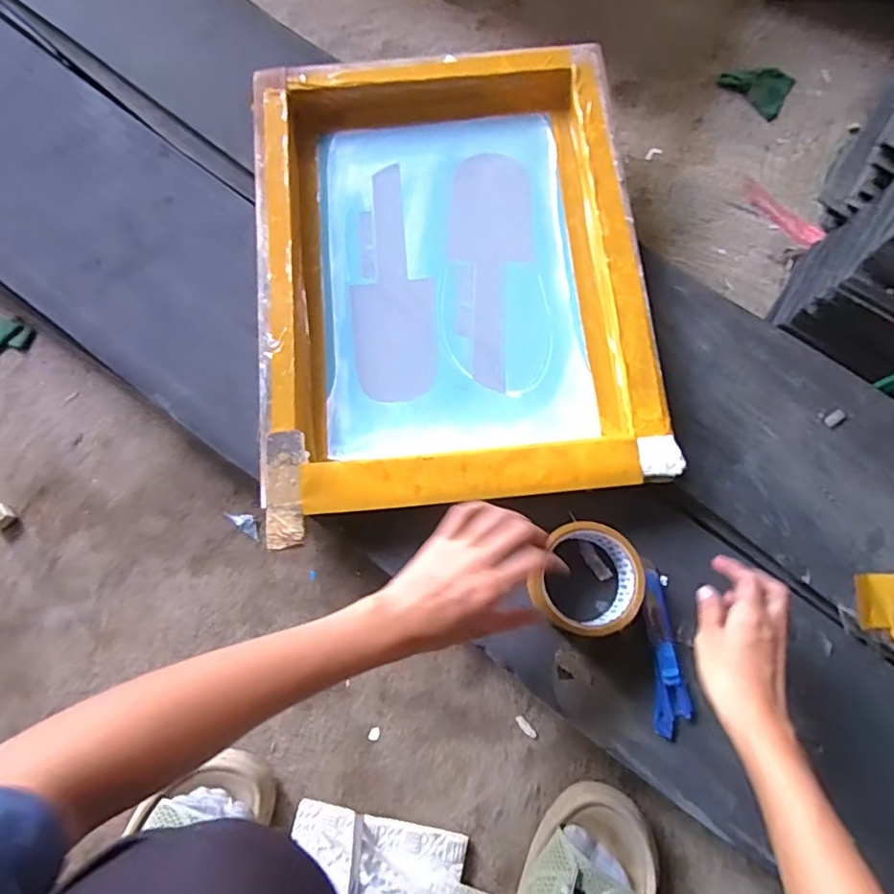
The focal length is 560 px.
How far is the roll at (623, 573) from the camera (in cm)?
48.1
